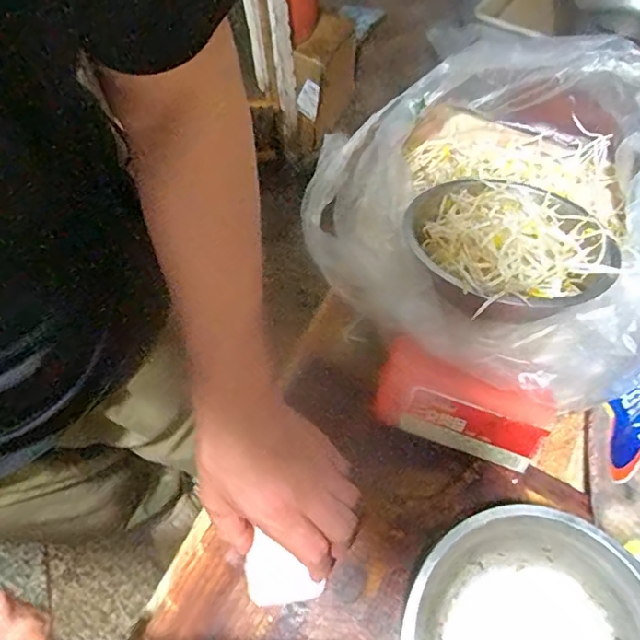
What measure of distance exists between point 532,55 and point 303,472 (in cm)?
50.7

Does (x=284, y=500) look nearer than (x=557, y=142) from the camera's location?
Yes

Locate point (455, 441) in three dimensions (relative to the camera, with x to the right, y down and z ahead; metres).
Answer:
(0.116, 0.103, 0.466)

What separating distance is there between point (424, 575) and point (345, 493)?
0.263 feet

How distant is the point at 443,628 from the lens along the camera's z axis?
42.3cm

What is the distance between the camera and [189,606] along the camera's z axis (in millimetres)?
453

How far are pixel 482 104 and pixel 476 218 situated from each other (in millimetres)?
288

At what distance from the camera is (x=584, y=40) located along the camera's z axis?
23.73 inches

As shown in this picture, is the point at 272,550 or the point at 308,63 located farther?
the point at 308,63

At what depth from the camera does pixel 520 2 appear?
4.078ft

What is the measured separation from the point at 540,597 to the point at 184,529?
0.855 metres

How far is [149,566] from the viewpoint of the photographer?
116.7 centimetres

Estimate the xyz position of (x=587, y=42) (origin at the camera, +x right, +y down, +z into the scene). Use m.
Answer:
(0.312, -0.324, 0.600)

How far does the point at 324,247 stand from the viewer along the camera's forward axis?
1.688ft

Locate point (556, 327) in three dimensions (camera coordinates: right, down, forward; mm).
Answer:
(196, 6, 442)

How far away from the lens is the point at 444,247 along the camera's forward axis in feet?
1.575

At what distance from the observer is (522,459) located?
1.496ft

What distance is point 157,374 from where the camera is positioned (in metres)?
0.535

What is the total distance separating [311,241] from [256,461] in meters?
0.218

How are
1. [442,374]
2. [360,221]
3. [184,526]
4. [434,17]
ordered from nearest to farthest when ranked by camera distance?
1. [442,374]
2. [360,221]
3. [184,526]
4. [434,17]

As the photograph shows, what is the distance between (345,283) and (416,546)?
236 millimetres

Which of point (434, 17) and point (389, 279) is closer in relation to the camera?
point (389, 279)

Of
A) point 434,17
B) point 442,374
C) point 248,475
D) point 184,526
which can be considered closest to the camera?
point 248,475
